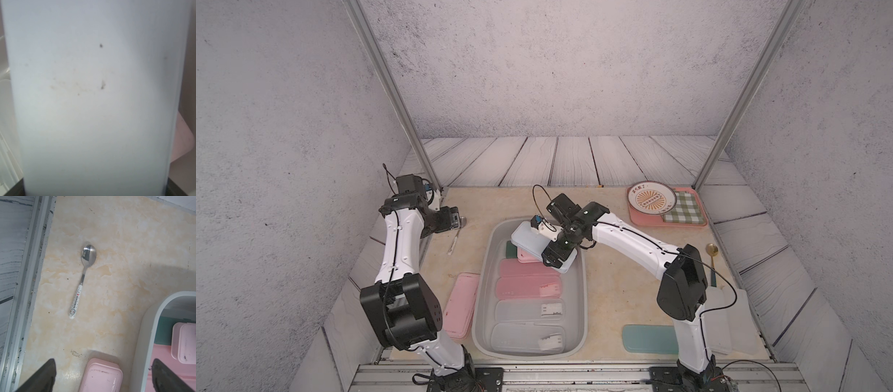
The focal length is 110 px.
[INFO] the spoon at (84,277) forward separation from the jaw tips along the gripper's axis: 213 mm
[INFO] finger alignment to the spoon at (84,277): Left 41 mm, up 8 mm
